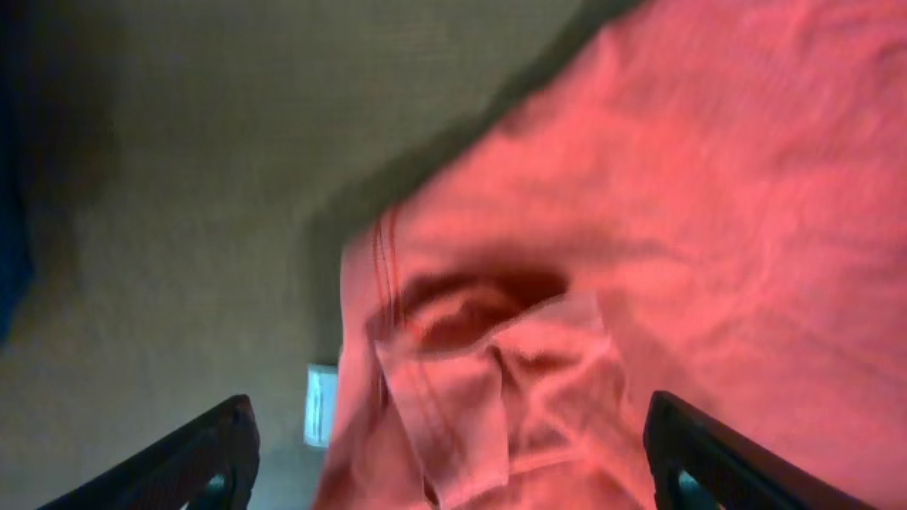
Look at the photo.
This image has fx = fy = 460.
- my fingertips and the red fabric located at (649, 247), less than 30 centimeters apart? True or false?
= true
